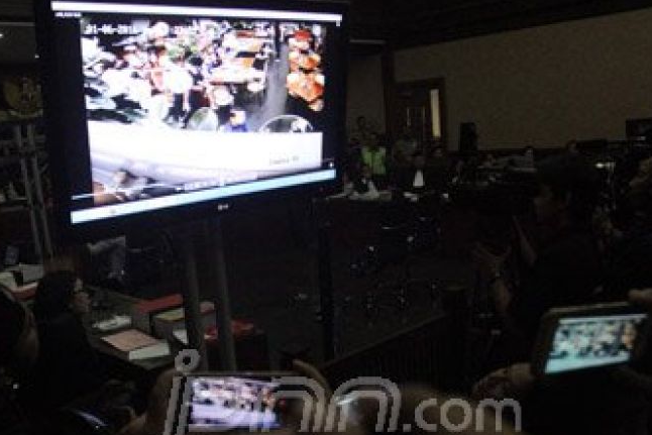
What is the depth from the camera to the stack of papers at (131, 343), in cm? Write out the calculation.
Edge pixels: (100, 338), (170, 353)
Actual size across the view ≈ 36.0 cm
Size in pixels = √((170 − 100)² + (353 − 338)²) = 72 px
Focal length ≈ 650 px
Depth = focal length × actual size / size in pixels = 650 × 36.0 / 72 = 325.0 cm
